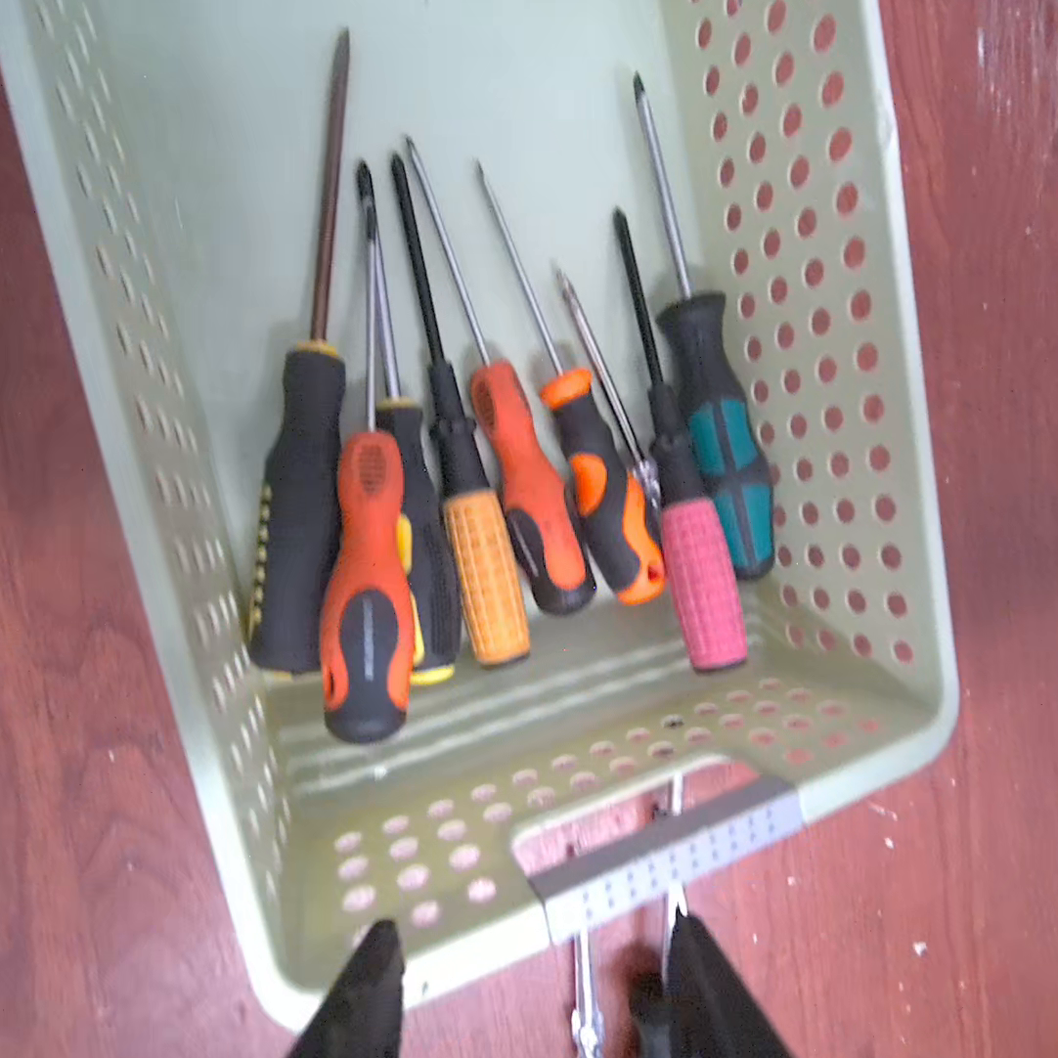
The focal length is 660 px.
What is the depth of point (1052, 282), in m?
0.332
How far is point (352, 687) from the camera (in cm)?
18.1
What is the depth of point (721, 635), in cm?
22.2
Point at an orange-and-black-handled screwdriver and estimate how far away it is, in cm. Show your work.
Location: (370, 625)
Endpoints: (367, 171), (367, 742)
Apparent size = 742 - 171 = 571 px
Actual size: about 16.9 cm
Distance = focal length * actual size / apparent size = 660 * 16.9 / 571 = 19.5 cm
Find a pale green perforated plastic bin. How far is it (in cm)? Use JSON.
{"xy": [160, 66], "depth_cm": 19.7}
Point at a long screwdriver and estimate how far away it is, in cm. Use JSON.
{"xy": [727, 454], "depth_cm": 23.9}
